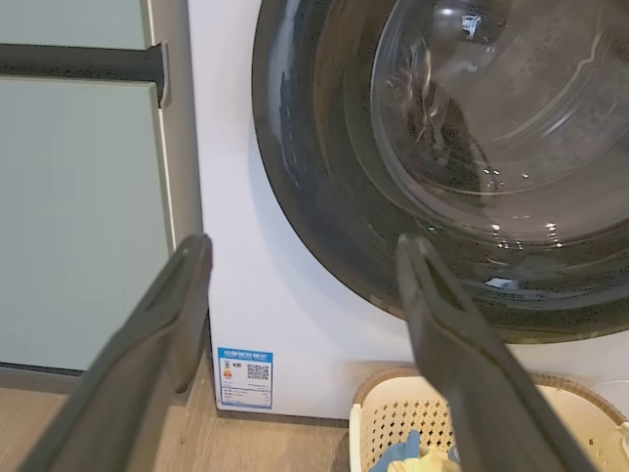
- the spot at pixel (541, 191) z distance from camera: 18.0 in
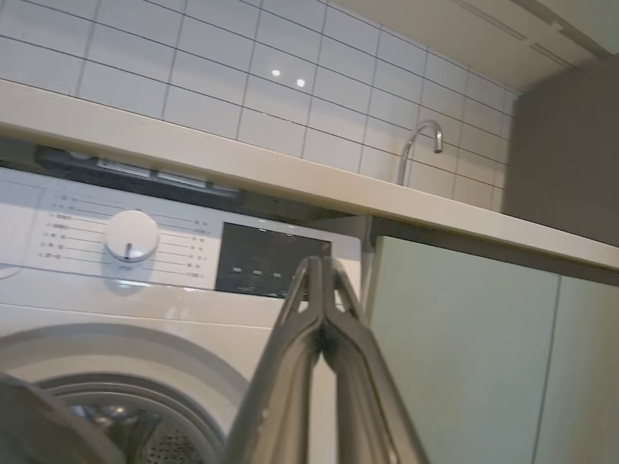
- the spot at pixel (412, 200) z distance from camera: 18.4 in
